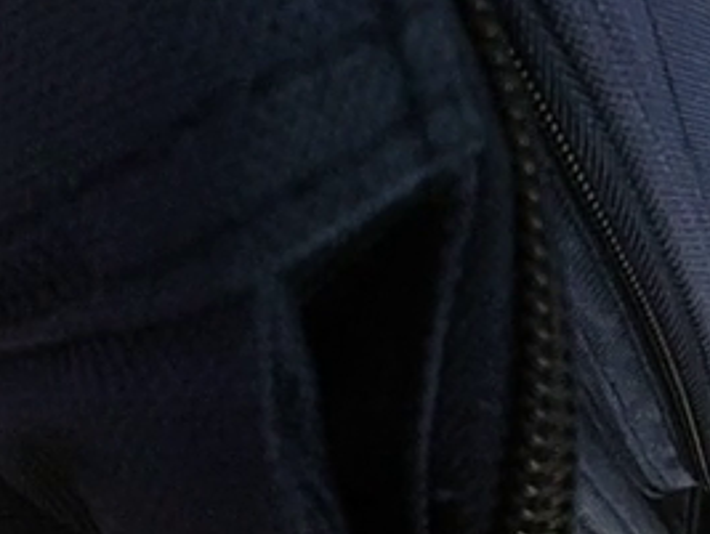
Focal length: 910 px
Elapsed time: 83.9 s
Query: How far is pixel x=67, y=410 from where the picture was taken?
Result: Roughly 0.071 metres
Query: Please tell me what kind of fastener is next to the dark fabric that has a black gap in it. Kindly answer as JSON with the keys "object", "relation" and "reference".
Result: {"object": "zip", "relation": "next to", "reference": "dark fabric with a black gap"}
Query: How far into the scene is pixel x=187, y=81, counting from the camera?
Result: Roughly 0.063 metres
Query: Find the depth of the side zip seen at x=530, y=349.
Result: Roughly 0.069 metres
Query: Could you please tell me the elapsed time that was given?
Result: 83.9 s
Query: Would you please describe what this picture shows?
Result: The picture is a dim, blurry close-up of dark navy fabric with stitched seams, a black gap, and rows of zip teeth running down the right side.
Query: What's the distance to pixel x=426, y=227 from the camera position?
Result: Roughly 0.069 metres
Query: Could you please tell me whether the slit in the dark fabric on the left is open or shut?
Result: The slit in the dark fabric is open.
